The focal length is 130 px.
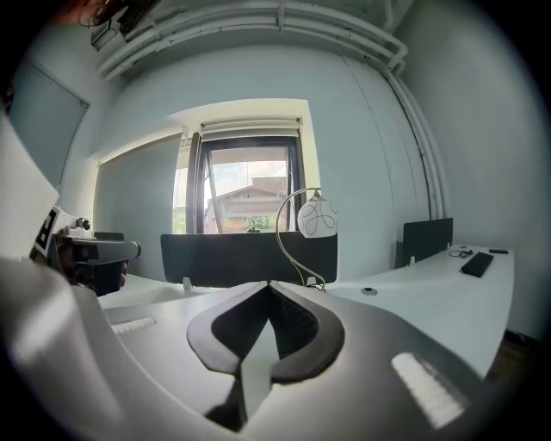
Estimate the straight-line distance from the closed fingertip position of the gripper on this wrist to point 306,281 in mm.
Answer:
462

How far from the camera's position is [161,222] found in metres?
0.667

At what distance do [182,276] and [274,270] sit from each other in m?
0.413

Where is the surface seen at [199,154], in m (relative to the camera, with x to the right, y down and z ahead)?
(-0.514, -0.437, 0.765)

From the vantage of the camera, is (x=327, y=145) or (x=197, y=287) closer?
(x=197, y=287)

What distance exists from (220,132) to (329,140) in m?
0.706

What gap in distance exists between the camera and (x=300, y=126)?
763 millimetres

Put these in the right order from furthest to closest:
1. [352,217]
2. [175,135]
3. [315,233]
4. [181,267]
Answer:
[175,135] > [352,217] > [181,267] > [315,233]

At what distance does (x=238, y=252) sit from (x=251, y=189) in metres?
0.540

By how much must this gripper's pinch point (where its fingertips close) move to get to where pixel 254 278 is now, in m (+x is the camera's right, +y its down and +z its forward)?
(-0.074, 0.188, 0.385)

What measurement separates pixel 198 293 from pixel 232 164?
2.770ft

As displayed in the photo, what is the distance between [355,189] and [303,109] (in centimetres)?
58.4

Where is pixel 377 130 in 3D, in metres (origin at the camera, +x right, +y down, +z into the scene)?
(0.698, -0.598, 0.643)

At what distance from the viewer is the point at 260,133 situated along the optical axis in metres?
0.786

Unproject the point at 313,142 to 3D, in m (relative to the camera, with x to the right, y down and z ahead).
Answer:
(0.202, -0.392, 0.600)

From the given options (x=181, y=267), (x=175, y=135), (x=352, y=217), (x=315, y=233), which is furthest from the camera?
(x=175, y=135)

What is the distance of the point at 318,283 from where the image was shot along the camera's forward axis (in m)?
0.499

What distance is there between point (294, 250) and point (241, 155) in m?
0.796

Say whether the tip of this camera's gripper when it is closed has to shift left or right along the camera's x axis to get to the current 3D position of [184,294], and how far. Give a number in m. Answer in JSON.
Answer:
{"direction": "left", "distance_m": 0.375}

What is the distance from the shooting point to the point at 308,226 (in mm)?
358

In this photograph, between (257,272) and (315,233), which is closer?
(315,233)

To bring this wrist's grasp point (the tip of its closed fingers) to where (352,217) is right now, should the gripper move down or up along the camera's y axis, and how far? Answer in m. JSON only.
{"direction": "up", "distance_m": 0.058}

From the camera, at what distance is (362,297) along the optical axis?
38.4 centimetres

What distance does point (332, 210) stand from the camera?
1.148 ft

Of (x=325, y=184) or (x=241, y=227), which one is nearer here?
(x=325, y=184)

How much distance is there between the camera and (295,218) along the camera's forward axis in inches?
34.22

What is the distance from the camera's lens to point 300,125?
766 mm
